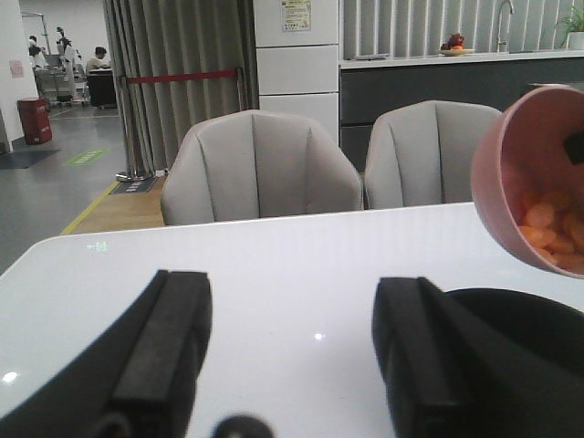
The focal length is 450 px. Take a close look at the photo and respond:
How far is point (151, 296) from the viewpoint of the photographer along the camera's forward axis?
9.7 centimetres

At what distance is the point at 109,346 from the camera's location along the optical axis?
0.262 feet

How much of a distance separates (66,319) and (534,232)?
0.555 metres

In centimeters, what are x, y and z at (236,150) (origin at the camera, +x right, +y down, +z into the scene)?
(-14.4, -12.5, 115.5)

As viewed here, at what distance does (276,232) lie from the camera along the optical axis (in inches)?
32.76

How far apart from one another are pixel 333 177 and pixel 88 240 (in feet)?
1.868

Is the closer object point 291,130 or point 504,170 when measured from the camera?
point 504,170

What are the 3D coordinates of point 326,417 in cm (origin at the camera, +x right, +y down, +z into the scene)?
(3.1, 20.0, 41.2)

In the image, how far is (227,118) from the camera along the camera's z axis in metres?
1.170

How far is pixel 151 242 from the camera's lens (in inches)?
31.74

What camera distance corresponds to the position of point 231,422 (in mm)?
412

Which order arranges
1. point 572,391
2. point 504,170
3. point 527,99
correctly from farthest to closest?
point 504,170 > point 527,99 > point 572,391

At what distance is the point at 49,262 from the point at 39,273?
37 millimetres

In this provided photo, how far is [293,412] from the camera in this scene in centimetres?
42.0

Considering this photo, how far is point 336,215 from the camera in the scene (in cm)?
89.8

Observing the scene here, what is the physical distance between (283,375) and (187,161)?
0.721 meters

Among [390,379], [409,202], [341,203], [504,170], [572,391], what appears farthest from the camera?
[409,202]

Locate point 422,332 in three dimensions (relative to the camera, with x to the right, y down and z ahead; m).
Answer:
(0.028, 0.028, 0.095)

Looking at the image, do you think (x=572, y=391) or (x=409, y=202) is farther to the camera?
(x=409, y=202)

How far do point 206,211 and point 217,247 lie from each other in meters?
0.345

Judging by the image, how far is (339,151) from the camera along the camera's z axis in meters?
1.141

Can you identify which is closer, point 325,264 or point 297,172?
point 325,264

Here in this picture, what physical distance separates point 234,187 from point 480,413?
1092mm
